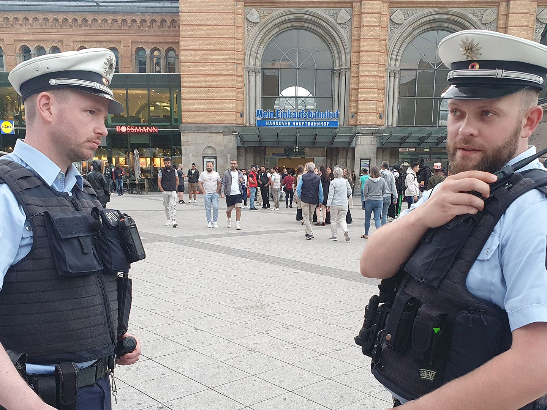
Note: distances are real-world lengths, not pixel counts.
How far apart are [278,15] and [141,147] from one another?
1173 cm

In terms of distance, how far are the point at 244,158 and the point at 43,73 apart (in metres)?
23.2

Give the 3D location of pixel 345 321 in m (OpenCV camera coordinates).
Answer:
(0.80, 1.30, 4.46)

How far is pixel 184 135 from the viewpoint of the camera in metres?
22.6

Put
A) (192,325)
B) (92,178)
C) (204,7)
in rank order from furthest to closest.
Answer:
(204,7) > (92,178) > (192,325)

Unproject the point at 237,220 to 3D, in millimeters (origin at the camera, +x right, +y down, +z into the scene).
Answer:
(-1007, 423, 10954)

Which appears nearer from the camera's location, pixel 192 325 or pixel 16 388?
pixel 16 388

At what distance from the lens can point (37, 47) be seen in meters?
26.2

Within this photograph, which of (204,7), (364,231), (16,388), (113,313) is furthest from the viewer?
(204,7)

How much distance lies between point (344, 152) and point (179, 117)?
10.7 m

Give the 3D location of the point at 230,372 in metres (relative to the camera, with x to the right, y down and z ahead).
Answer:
(-0.36, 1.39, 3.30)

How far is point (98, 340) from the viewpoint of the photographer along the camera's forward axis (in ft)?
4.81

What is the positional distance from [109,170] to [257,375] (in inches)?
865

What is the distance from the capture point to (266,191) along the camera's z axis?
17.4 m

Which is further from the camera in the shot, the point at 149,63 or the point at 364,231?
the point at 149,63

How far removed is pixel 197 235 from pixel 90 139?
8443mm

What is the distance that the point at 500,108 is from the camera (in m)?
1.23

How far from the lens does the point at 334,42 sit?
2324 centimetres

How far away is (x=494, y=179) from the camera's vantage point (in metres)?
1.11

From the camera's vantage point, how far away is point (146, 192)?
24.1 metres

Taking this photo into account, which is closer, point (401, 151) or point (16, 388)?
point (16, 388)

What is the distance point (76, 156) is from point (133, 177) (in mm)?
25418

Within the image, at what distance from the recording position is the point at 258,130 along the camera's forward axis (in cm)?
2312
